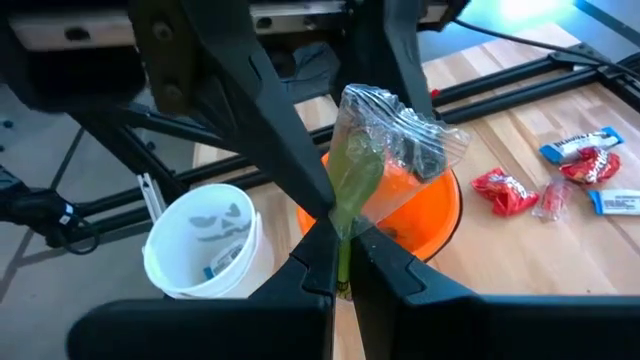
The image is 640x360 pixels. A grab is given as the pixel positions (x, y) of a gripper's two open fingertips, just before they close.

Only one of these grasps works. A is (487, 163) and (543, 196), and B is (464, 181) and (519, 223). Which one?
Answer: B

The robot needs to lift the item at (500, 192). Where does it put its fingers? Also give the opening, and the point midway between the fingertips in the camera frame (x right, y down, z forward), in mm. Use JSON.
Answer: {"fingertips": [[479, 210], [519, 179]], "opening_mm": 74, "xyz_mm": [245, 23, 436]}

